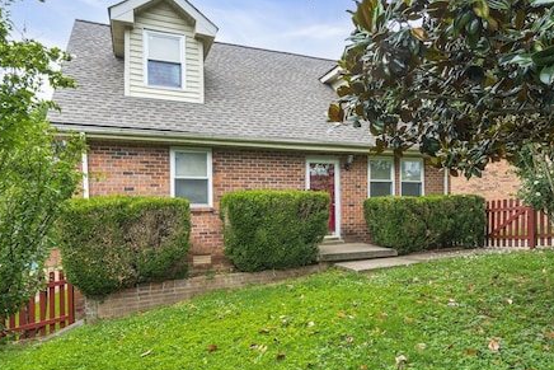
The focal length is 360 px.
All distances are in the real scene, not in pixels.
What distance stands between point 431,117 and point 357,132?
21.9ft

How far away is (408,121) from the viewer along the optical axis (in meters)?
3.44

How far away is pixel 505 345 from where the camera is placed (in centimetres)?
302

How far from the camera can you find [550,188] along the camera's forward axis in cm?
707

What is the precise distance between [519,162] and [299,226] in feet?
16.0

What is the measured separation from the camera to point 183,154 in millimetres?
8270

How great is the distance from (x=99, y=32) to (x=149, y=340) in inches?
399

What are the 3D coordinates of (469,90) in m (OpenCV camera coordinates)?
(1.55, -0.75, 2.94)

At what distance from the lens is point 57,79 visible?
3.28 meters

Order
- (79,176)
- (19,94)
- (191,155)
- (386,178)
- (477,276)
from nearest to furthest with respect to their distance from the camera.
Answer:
(19,94) < (79,176) < (477,276) < (191,155) < (386,178)

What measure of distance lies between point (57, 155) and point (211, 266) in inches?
172

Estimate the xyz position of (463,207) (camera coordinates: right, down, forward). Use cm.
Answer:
(473, 60, 906)

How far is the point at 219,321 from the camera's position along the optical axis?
4923mm

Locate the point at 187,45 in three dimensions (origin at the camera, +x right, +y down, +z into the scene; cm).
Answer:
(-225, -350, 948)

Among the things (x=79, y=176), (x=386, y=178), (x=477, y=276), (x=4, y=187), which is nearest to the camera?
(x=4, y=187)

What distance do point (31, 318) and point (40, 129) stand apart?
437 cm

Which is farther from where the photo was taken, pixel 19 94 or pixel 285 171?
pixel 285 171

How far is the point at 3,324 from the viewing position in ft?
11.3

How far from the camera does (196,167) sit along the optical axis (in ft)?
27.4

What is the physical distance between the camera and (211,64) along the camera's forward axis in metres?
11.5

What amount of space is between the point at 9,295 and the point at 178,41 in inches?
301

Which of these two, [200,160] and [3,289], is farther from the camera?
[200,160]

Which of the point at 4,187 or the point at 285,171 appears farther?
the point at 285,171
